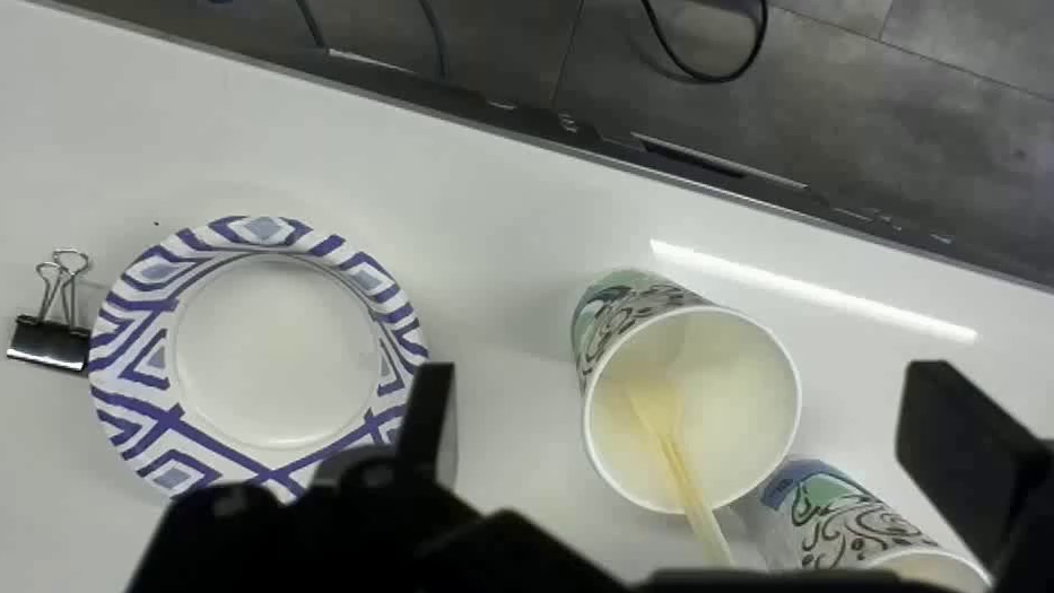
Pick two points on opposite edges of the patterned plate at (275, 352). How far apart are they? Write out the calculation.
Real size ≈ 15.0 cm
Edges: (108, 439), (389, 275)
Size in pixels = √((389 − 108)² + (439 − 275)²) = 325 px
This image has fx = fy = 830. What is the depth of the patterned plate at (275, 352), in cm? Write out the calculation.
Distance from the camera = focal length × real size ÷ size in pixels = 830 × 15.0 ÷ 325 = 38.3 cm
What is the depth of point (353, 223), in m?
0.400
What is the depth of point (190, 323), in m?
0.401
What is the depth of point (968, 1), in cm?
124.5
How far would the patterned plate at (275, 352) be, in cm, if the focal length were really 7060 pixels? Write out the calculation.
Distance from the camera = focal length × real size ÷ size in pixels = 7060 × 15.0 ÷ 325 = 325.8 cm
